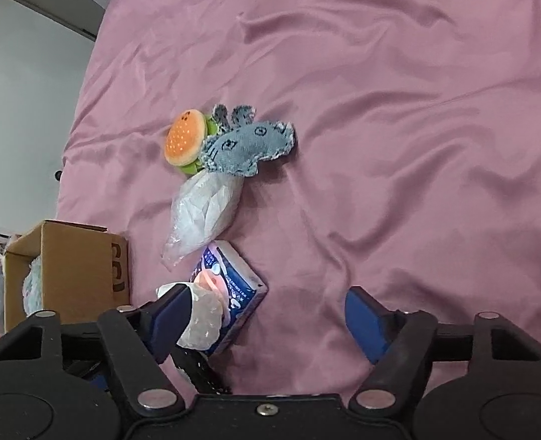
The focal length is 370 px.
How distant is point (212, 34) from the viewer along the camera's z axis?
1.099ft

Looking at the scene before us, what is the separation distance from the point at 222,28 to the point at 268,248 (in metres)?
0.224

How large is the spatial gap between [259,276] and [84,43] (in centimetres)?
162.3

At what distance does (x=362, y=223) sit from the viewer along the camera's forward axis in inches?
7.91

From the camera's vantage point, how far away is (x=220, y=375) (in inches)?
9.94

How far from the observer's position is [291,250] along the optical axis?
23.4 cm

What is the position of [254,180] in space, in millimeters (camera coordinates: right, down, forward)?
(-11, -28, 261)

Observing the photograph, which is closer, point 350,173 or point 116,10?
point 350,173

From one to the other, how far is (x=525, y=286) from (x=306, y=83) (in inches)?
7.50

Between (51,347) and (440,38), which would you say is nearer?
(51,347)

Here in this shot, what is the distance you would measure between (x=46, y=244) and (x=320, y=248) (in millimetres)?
235

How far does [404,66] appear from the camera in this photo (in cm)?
20.4

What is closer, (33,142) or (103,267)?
(103,267)

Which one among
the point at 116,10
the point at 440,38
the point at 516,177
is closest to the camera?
the point at 516,177

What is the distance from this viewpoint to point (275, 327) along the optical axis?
23.2 centimetres

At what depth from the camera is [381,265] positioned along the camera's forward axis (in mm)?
191

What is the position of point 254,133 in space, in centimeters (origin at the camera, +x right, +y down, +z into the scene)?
(-1.1, -5.7, 24.2)

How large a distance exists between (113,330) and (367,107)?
189 millimetres

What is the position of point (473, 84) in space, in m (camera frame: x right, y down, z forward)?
(0.113, -0.074, 0.175)

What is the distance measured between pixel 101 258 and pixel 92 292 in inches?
1.36

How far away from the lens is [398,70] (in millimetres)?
206

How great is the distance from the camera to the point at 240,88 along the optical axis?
0.953ft

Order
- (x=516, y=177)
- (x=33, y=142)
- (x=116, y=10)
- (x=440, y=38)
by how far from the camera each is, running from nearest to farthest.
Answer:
1. (x=516, y=177)
2. (x=440, y=38)
3. (x=116, y=10)
4. (x=33, y=142)
